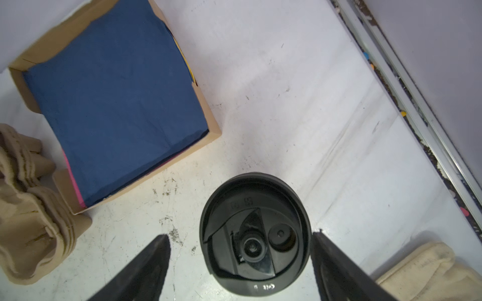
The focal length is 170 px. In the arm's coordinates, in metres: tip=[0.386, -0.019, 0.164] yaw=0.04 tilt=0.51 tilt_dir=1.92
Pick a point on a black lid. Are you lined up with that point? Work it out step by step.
Black lid: pixel (254, 234)
Spot straight below the gripper: (242, 222)
Error right in the image ≈ 0.009 m
Error up in the image ≈ -0.006 m
Image right, in the arm's axes = (cos(yaw), sin(yaw)) = (cos(0.04), sin(0.04)) = (0.999, 0.040)
Image up, in the arm's axes = (-sin(yaw), cos(yaw)) = (-0.040, 0.999)
Move = error right × image right + error up × image up = 0.009 × (0.999, 0.040) + (-0.006) × (-0.040, 0.999) = (0.009, -0.006) m
Goal = tip + move = (0.386, -0.019) + (0.009, -0.006) = (0.395, -0.025) m
Distance to move = √(0.009² + (-0.006)²) = 0.011 m
Lined up (within 0.02 m)? 0.011 < 0.02, so yes
